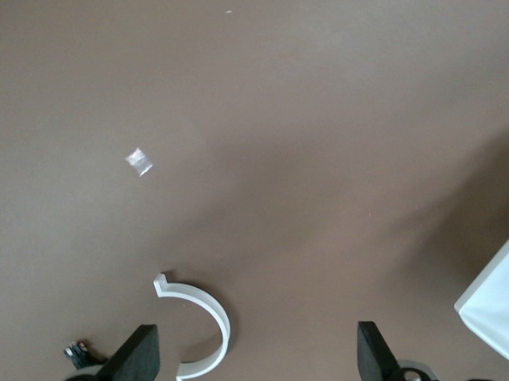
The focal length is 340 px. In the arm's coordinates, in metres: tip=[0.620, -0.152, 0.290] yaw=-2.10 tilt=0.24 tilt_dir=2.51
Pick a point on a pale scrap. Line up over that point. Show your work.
Pale scrap: pixel (137, 163)
Going straight down, the gripper lands at: (278, 177)
Gap right in the image ≈ -0.184 m
Gap up in the image ≈ 0.022 m
Image right, in the arm's axes = (cos(yaw), sin(yaw)) = (cos(-2.10), sin(-2.10)) = (-0.505, -0.863)
Image up, in the arm's axes = (-sin(yaw), cos(yaw)) = (0.863, -0.505)
Move = gap right × image right + gap up × image up = -0.184 × (-0.505, -0.863) + 0.022 × (0.863, -0.505) = (0.112, 0.148) m
Target = tip + move = (0.620, -0.152) + (0.112, 0.148) = (0.732, -0.004) m
Distance to move = √(0.112² + 0.148²) = 0.186 m
Lined up before the move (within 0.02 m)? 0.186 ≥ 0.02, so no
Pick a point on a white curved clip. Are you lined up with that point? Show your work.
White curved clip: pixel (224, 326)
Going straight down, the gripper lands at: (278, 177)
Gap right in the image ≈ -0.083 m
Gap up in the image ≈ -0.222 m
Image right, in the arm's axes = (cos(yaw), sin(yaw)) = (cos(-2.10), sin(-2.10)) = (-0.505, -0.863)
Image up, in the arm's axes = (-sin(yaw), cos(yaw)) = (0.863, -0.505)
Move = gap right × image right + gap up × image up = -0.083 × (-0.505, -0.863) + (-0.222) × (0.863, -0.505) = (-0.150, 0.184) m
Target = tip + move = (0.620, -0.152) + (-0.150, 0.184) = (0.470, 0.032) m
Distance to move = √((-0.150)² + 0.184²) = 0.237 m
Lined up (within 0.02 m)? 0.237 ≥ 0.02, so no
